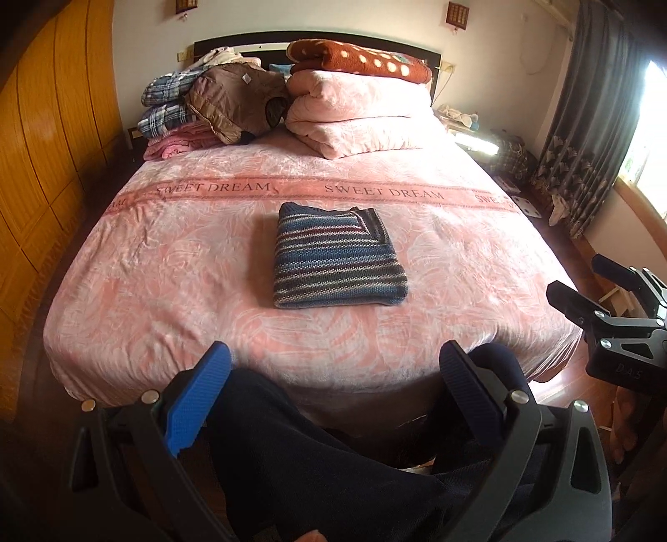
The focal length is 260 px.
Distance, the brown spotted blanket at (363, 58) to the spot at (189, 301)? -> 942 mm
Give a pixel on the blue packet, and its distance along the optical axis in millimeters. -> Not in the image
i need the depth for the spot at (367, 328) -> 463 mm
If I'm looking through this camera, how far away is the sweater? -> 502 mm
